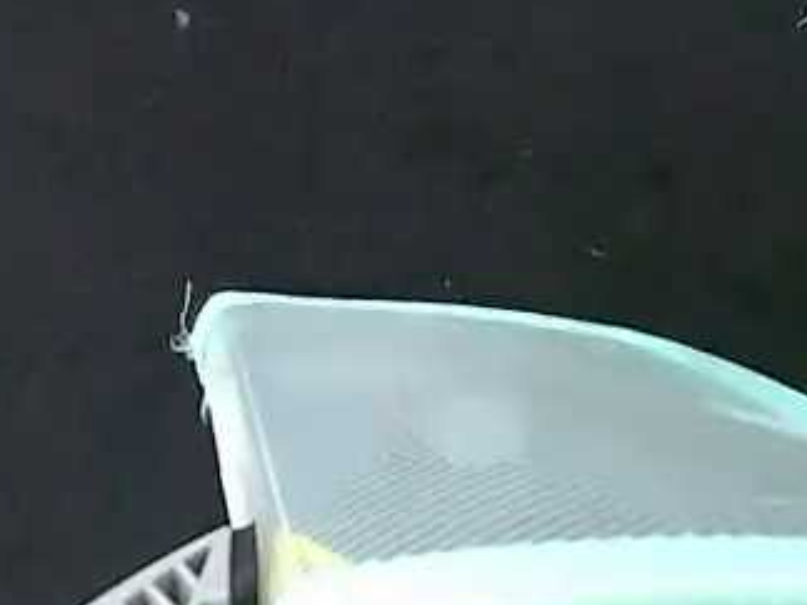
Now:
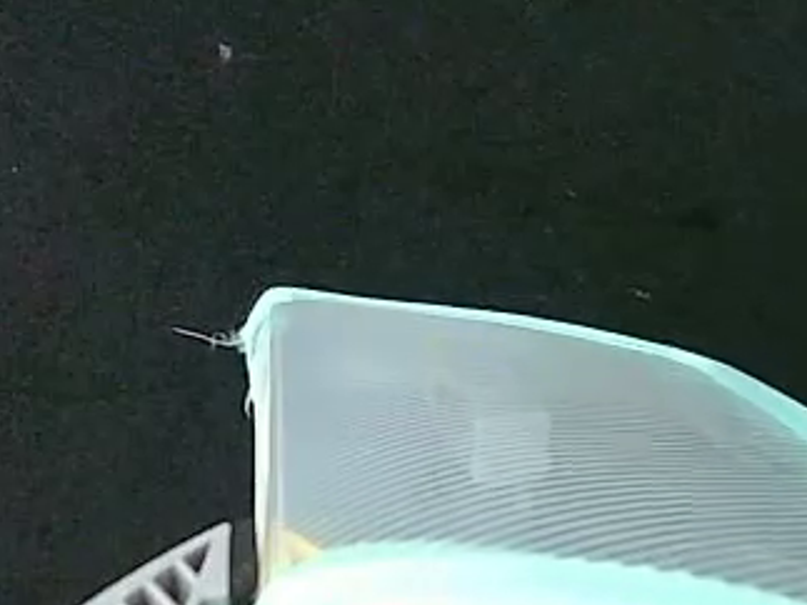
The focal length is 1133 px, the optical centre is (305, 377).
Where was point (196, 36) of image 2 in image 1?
[153, 2]
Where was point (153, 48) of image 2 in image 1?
[112, 14]
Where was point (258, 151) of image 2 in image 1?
[218, 116]
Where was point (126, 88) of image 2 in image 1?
[85, 55]
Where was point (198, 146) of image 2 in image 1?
[159, 112]
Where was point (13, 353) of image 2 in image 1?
out of view
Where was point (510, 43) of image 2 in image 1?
[467, 4]
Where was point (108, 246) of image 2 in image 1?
[72, 213]
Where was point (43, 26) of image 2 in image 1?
out of view
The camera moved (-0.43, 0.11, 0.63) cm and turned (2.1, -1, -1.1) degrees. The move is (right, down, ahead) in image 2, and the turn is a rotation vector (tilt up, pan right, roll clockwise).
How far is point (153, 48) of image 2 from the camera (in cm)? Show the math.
Same point in image 1: (112, 14)
Lens distortion: small
Corrected for the turn = (112, 14) rotated by (-2.1, 1, 1.1) degrees = (141, 57)
Shift in x = 141 - 153 = -12 px
Pixels from centre = 141 - 305 = -164 px
Depth = (focal length * move right - pixels from centre * move ahead) / shift = (1133 * (-0.43) - (-164) * 0.63) / (-12) = (-487.19 - (-103.32)) / (-12) = -383.87 / (-12) = 32.0 cm
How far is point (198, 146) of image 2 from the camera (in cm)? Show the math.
Same point in image 1: (159, 112)
Lens distortion: small
Corrected for the turn = (159, 112) rotated by (-2.1, 1, 1.1) degrees = (185, 153)
Shift in x = 185 - 198 = -13 px
Pixels from centre = 185 - 305 = -120 px
Depth = (focal length * move right - pixels from centre * move ahead) / shift = (1133 * (-0.43) - (-120) * 0.63) / (-13) = (-487.19 - (-75.6)) / (-13) = -411.59 / (-13) = 31.7 cm
